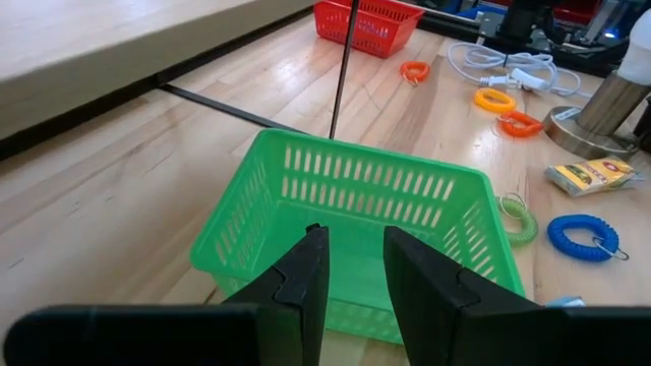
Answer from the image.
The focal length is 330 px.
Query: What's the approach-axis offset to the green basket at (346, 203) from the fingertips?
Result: 13.1 cm forward.
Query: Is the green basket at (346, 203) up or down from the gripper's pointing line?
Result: Down.
